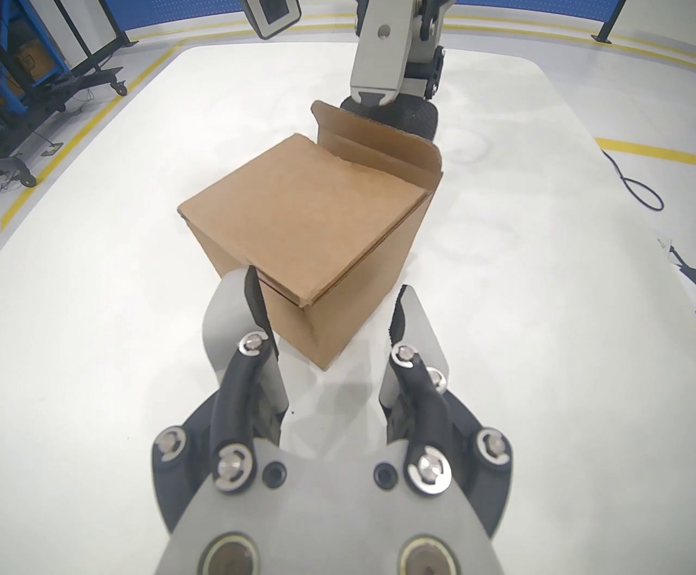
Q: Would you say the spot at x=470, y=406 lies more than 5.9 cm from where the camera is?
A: Yes.
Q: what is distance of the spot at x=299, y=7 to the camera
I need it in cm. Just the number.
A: 16.0
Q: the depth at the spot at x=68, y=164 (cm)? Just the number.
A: 136.4
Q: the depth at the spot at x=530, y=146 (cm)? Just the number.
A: 26.6
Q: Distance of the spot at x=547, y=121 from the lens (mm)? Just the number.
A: 292
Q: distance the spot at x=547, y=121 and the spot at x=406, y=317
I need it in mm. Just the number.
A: 368
